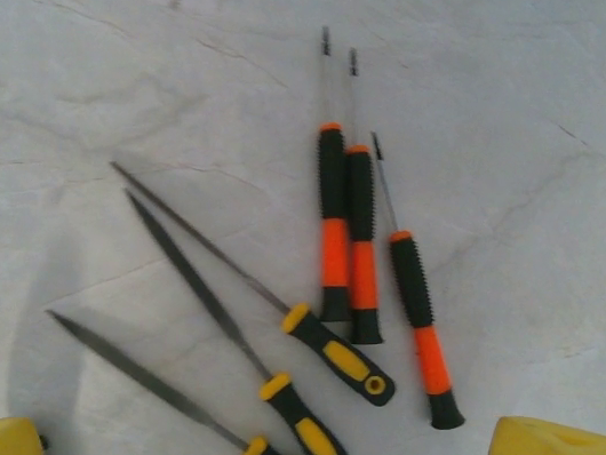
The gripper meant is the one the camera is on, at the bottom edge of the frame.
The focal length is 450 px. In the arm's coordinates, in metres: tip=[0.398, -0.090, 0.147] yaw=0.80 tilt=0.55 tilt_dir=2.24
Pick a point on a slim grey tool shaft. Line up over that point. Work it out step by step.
Slim grey tool shaft: pixel (93, 340)
Going straight down, the gripper lands at: (242, 369)
Error right in the image ≈ -0.072 m
Error up in the image ≈ 0.014 m
Image right, in the arm's axes = (cos(yaw), sin(yaw)) = (cos(0.80), sin(0.80)) = (0.697, 0.717)
Image up, in the arm's axes = (-sin(yaw), cos(yaw)) = (-0.717, 0.697)
Move = error right × image right + error up × image up = -0.072 × (0.697, 0.717) + 0.014 × (-0.717, 0.697) = (-0.060, -0.042) m
Target = tip + move = (0.398, -0.090) + (-0.060, -0.042) = (0.338, -0.132) m
Length of the move = √((-0.060)² + (-0.042)²) = 0.073 m
Lined up to begin with (within 0.02 m)? 0.073 ≥ 0.02, so no
